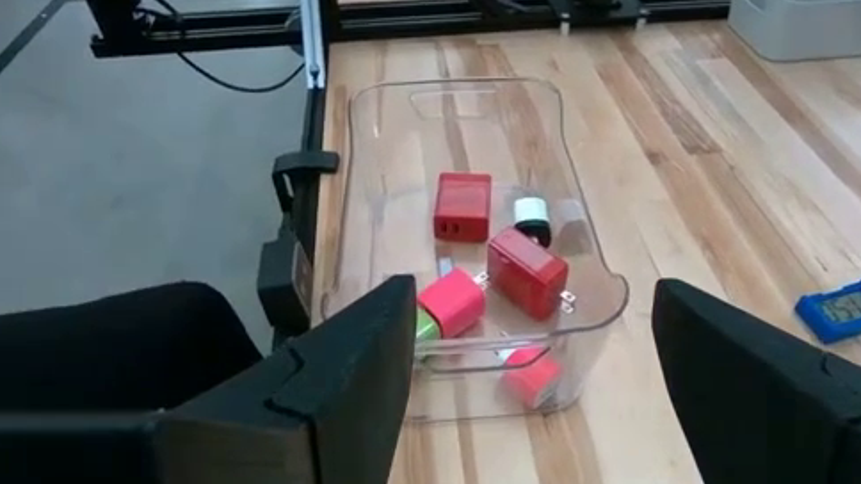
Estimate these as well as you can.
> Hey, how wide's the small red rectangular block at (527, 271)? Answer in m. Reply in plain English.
The real-world width of the small red rectangular block at (527, 271) is close to 0.062 metres.
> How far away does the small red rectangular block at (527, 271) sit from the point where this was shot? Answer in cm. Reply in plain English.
The small red rectangular block at (527, 271) appears at a camera distance of 40.6 centimetres.
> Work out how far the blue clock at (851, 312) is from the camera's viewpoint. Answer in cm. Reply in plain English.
In this image, the depth of the blue clock at (851, 312) is roughly 41.9 centimetres.
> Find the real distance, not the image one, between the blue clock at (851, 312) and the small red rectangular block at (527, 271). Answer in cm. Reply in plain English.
A straight line from the blue clock at (851, 312) to the small red rectangular block at (527, 271) would be 24.1 centimetres long.
